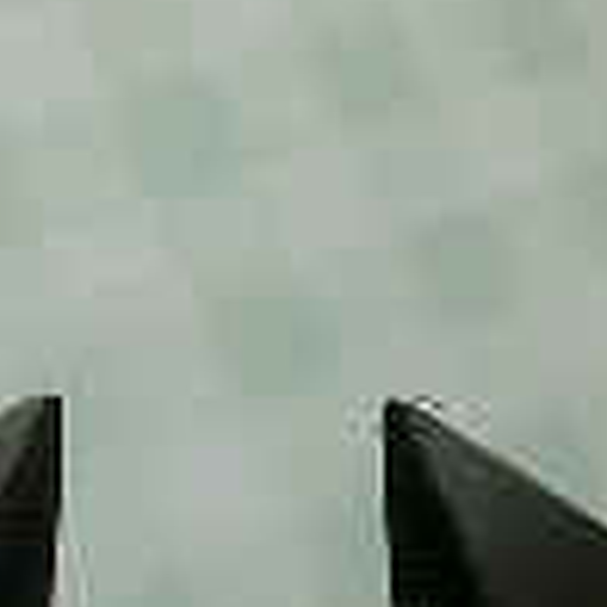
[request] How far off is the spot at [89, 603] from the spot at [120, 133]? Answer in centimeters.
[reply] 15.1 cm.
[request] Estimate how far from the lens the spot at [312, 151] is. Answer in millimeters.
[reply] 514 mm.
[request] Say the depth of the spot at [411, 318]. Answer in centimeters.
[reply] 51.3 cm.
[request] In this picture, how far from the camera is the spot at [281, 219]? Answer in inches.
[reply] 19.8 in.
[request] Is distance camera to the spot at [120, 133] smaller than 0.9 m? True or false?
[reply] True.
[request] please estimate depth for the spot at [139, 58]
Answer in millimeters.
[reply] 496 mm.
